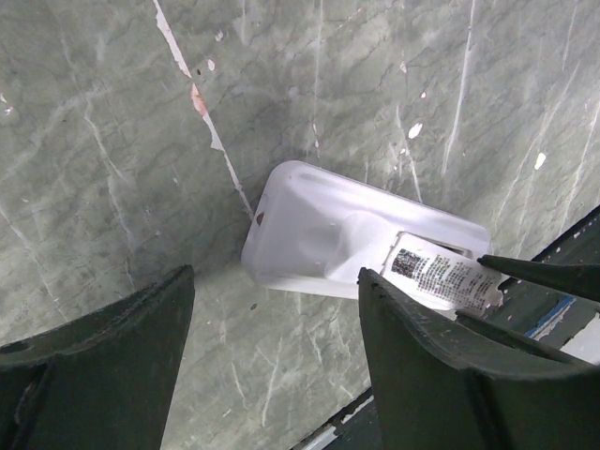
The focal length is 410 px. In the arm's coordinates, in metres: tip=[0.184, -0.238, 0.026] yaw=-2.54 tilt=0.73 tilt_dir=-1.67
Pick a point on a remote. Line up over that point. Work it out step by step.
Remote: pixel (321, 234)
Where the gripper would land: (273, 274)
Error right in the image ~ 0.017 m
Error up in the image ~ 0.014 m
Image right, in the arm's axes = (cos(yaw), sin(yaw)) = (cos(-2.54), sin(-2.54)) = (-0.824, -0.566)
Image up, in the arm's axes = (-sin(yaw), cos(yaw)) = (0.566, -0.824)
Move = error right * image right + error up * image up = 0.017 * (-0.824, -0.566) + 0.014 * (0.566, -0.824) = (-0.006, -0.021) m
New position = tip + move = (0.184, -0.238) + (-0.006, -0.021) = (0.178, -0.259) m
Length of the move = sqrt((-0.006)**2 + (-0.021)**2) = 0.022 m
Lined up to begin with (within 0.02 m)? 0.022 >= 0.02, so no
